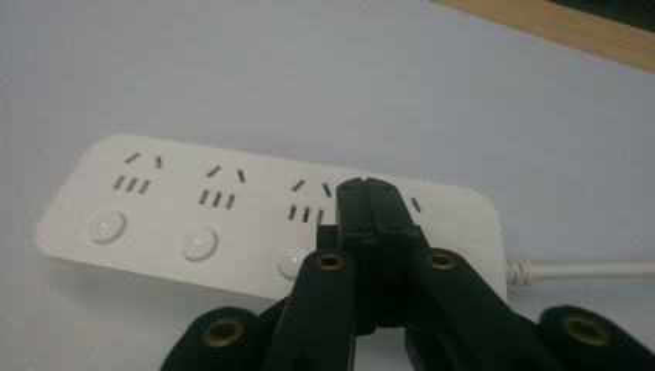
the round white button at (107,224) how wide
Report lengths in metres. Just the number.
0.015
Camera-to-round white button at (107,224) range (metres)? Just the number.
0.144
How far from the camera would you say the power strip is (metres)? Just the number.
0.149
